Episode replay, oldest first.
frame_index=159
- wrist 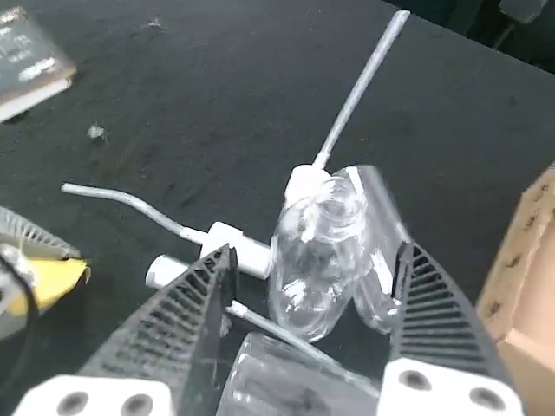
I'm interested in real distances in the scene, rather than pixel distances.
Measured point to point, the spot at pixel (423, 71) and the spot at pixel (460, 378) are 341mm apart.
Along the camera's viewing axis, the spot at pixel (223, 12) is 393mm out.
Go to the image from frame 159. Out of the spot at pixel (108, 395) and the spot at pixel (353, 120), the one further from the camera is the spot at pixel (353, 120).
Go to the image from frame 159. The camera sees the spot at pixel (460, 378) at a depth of 77mm.
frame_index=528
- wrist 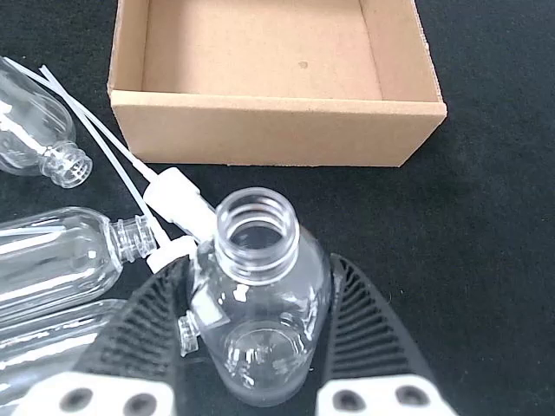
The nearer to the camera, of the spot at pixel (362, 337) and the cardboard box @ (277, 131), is the spot at pixel (362, 337).
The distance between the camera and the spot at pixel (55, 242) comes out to 161mm.
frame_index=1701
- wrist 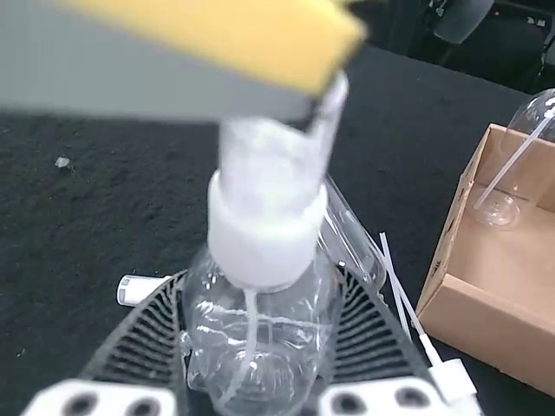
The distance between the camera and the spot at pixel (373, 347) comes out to 90mm.
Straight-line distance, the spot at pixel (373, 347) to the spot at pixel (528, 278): 208mm.
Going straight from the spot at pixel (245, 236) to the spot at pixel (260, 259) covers 8mm.
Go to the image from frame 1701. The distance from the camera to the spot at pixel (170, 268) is 244mm.
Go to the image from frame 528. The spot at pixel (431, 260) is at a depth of 212mm.
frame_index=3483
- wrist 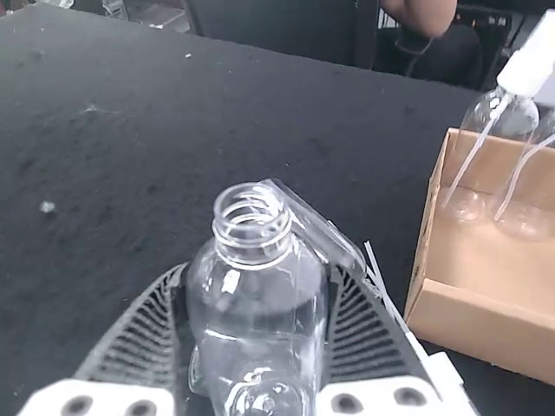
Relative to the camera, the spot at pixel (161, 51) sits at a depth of 592mm.
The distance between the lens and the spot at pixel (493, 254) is 319mm.
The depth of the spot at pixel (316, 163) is 413mm.
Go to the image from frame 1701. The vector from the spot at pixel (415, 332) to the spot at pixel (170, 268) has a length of 148mm.
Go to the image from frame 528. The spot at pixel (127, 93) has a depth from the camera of 161mm.
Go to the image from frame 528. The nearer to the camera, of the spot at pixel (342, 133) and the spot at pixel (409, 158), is the spot at pixel (342, 133).
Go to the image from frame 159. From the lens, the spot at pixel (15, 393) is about 195mm away.
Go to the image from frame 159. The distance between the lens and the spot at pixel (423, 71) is 363mm.
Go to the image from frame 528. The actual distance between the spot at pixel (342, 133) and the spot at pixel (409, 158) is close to 66mm.
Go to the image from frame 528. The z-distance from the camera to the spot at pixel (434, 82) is 187mm.
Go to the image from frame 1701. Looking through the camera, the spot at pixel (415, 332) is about 219mm away.
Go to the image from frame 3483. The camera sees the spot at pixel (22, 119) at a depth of 491mm.
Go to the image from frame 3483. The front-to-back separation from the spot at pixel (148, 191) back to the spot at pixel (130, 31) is 243mm.
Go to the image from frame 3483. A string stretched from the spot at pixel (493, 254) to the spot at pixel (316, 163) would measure 182mm.
